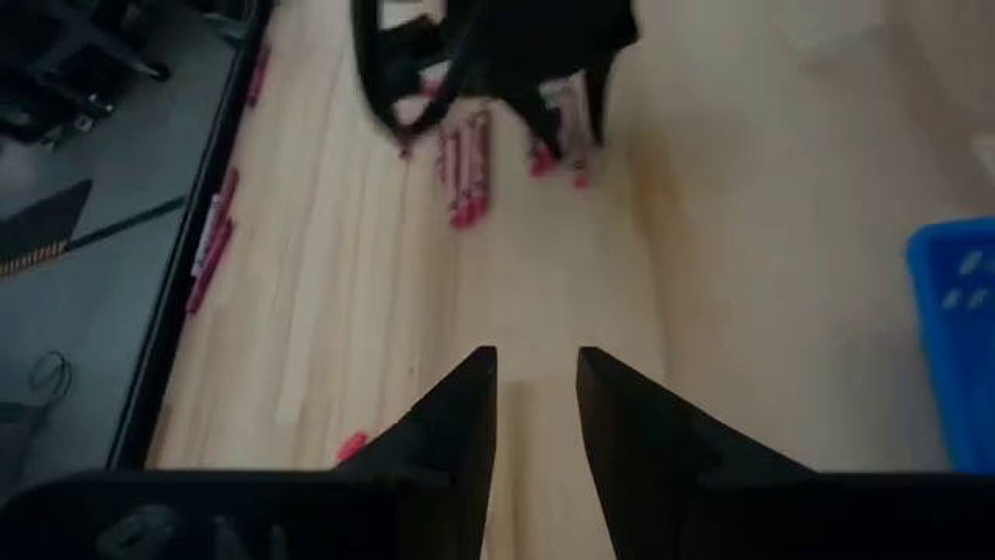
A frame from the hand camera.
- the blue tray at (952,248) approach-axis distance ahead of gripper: 6cm
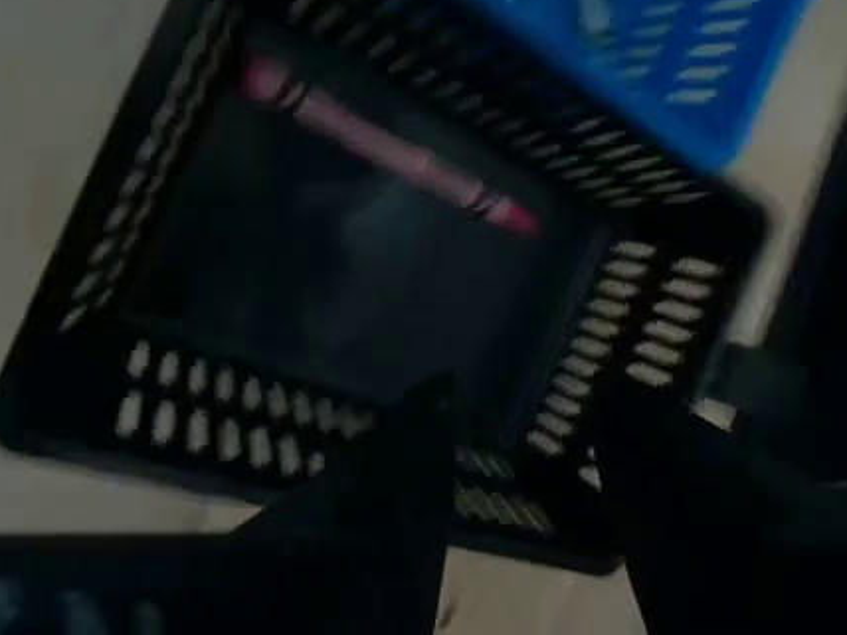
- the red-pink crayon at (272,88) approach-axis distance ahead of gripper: 7cm
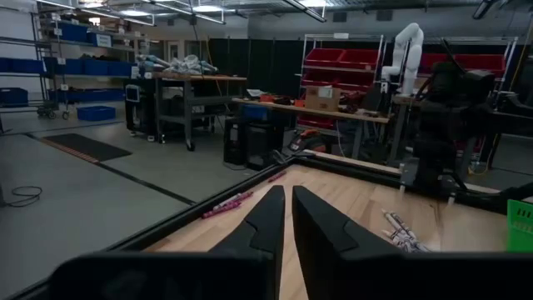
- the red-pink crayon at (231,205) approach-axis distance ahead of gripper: 37cm
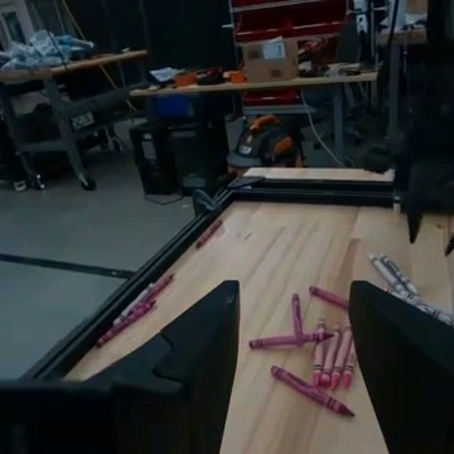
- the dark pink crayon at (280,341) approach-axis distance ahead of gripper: 28cm
